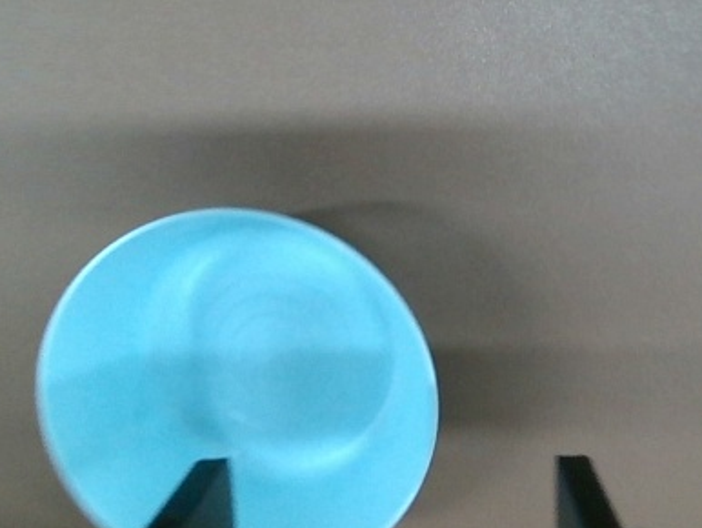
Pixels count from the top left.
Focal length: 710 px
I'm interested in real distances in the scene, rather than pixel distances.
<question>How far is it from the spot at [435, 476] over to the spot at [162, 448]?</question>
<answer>10 centimetres</answer>
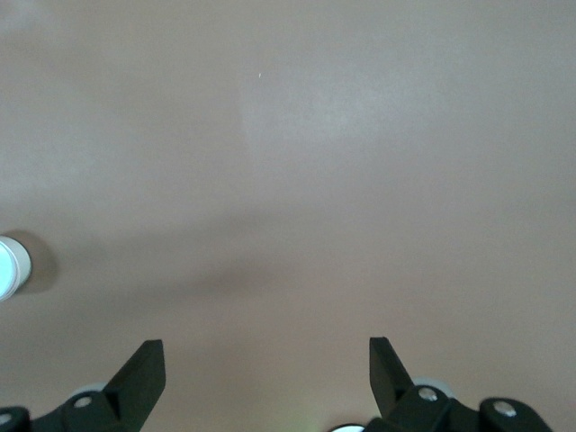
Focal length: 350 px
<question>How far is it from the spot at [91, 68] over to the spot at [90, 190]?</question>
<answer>21 centimetres</answer>
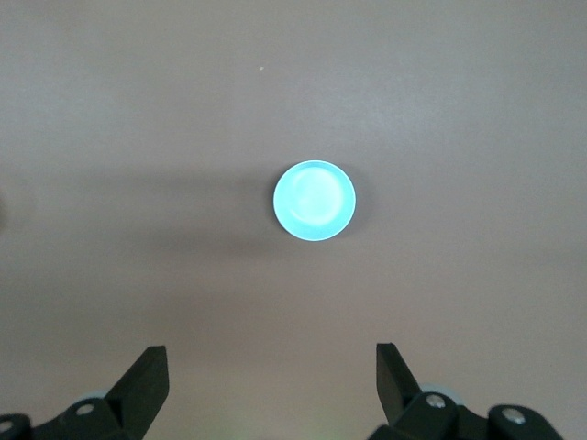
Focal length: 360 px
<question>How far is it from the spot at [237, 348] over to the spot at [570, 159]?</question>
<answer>62 centimetres</answer>
